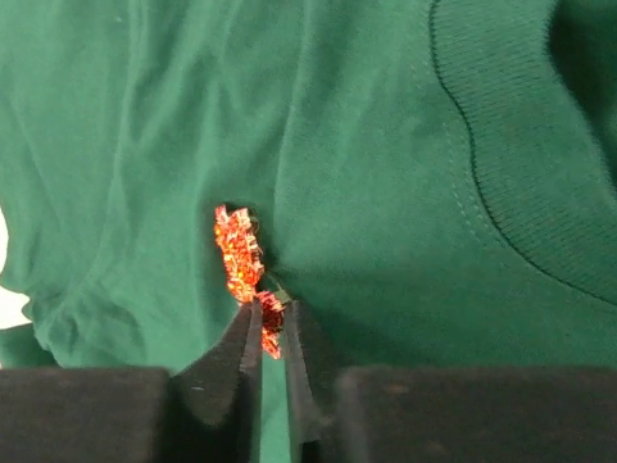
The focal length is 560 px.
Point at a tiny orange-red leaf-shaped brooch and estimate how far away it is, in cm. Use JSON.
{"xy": [234, 226], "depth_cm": 16.5}
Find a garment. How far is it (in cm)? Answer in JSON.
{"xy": [456, 57], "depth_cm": 10.9}
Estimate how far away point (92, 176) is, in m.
0.242
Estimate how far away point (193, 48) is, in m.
0.173
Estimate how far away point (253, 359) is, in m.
0.105
